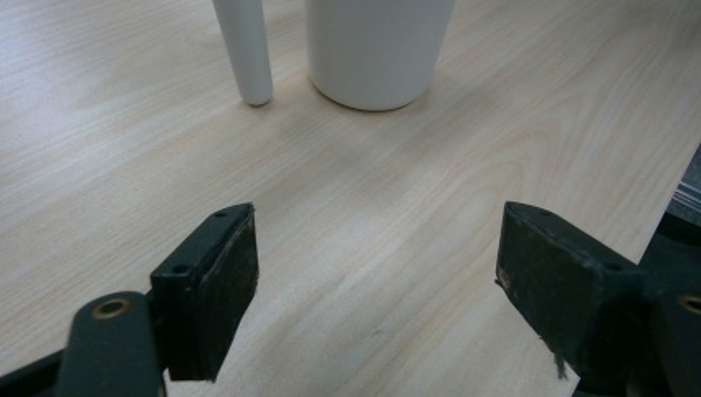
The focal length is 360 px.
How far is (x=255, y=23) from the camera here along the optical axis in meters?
0.154

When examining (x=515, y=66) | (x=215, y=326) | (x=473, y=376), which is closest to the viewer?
(x=215, y=326)

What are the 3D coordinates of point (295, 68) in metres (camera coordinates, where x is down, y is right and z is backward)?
(-0.077, -0.033, -0.212)

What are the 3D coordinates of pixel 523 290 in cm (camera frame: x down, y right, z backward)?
(2.2, 4.2, -8.8)

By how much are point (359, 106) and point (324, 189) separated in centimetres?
5.5

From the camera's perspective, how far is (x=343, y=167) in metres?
0.169

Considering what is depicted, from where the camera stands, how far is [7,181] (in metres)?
0.154

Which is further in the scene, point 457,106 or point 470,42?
point 470,42

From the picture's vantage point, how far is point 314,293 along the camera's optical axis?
5.24 inches

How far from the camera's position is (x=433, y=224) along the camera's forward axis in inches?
6.06

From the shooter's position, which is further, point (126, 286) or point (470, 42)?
point (470, 42)

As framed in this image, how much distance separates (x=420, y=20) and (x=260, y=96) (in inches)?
3.39

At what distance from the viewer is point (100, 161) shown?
16.4cm

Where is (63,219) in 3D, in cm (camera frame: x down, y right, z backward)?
(0.8, -11.7, -14.5)

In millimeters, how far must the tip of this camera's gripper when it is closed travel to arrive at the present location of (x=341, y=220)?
41

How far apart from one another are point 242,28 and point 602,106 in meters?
0.203

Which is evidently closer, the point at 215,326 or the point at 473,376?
the point at 215,326

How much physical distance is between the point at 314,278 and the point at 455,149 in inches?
3.83

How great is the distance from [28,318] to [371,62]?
0.167 metres

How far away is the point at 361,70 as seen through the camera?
17.3cm

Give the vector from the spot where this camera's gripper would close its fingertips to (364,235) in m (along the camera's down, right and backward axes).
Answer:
(0.008, -0.004, -0.035)

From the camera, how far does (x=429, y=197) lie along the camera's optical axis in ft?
0.532

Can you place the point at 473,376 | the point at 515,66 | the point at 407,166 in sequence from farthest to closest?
the point at 515,66 > the point at 407,166 > the point at 473,376

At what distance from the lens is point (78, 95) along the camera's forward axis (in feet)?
0.619

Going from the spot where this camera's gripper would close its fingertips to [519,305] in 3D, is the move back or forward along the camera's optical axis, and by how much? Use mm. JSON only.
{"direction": "back", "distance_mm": 25}

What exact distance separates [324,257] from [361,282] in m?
0.017

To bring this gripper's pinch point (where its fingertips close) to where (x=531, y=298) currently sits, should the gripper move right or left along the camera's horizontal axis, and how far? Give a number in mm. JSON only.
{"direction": "right", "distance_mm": 33}
